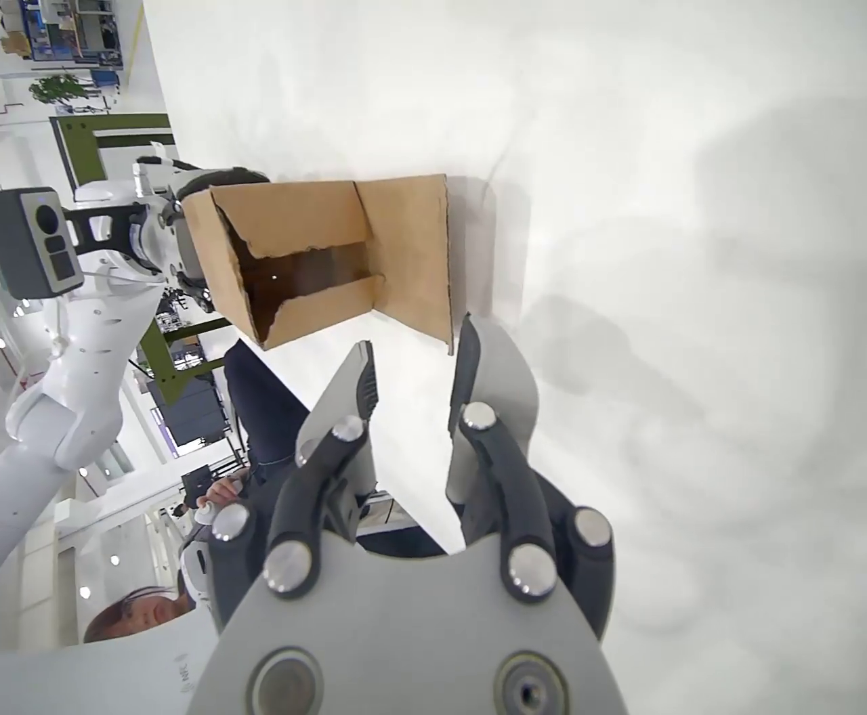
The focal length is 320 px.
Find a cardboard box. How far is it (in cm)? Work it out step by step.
Location: (296, 249)
Opposite edges: (314, 182), (320, 328)
Size in the image = √((320 − 314)² + (328 − 182)²) = 146 px
Actual size ≈ 7.8 cm
Depth = focal length × actual size / size in the image = 320 × 7.8 / 146 = 17.1 cm
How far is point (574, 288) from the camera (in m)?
0.117
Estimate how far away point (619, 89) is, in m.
0.085
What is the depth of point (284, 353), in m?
0.469
